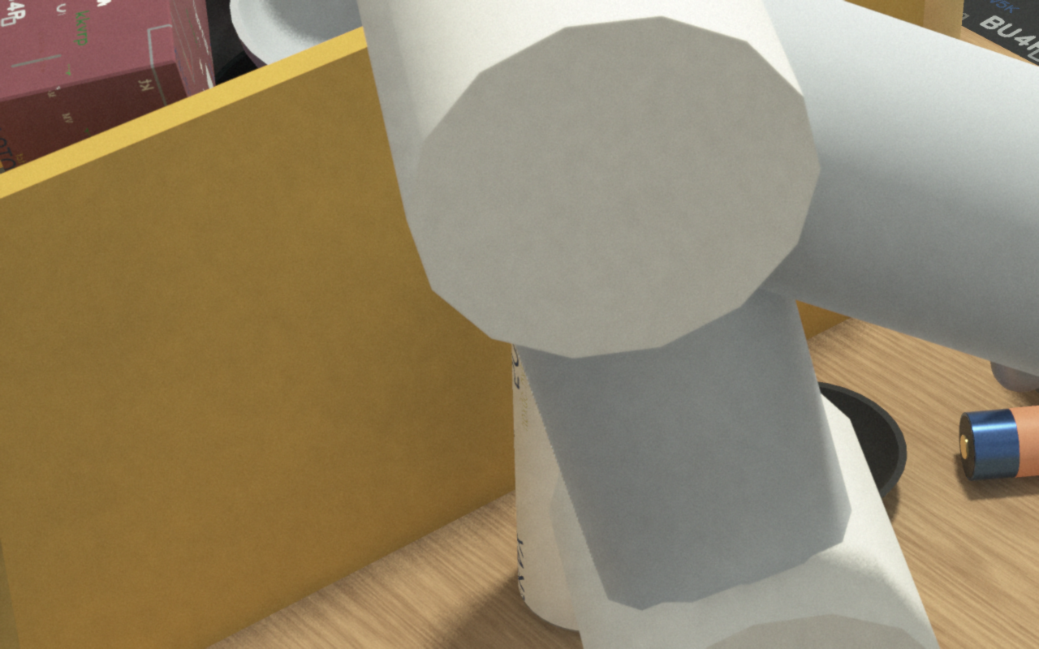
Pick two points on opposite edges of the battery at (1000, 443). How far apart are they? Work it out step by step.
Physical size ≈ 2.6 cm
Edges: (997, 409), (1003, 477)
Size in pixels = √((1003 − 997)² + (477 − 409)²) = 68 px
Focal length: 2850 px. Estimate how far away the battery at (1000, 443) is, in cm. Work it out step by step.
Distance from the camera = focal length × physical size ÷ size in pixels = 2850 × 2.6 ÷ 68 = 109.0 cm
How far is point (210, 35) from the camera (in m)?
1.06
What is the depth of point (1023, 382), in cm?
107.4
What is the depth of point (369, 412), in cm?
100.0
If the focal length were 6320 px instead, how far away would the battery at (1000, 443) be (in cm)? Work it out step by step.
Distance from the camera = focal length × physical size ÷ size in pixels = 6320 × 2.6 ÷ 68 = 241.6 cm
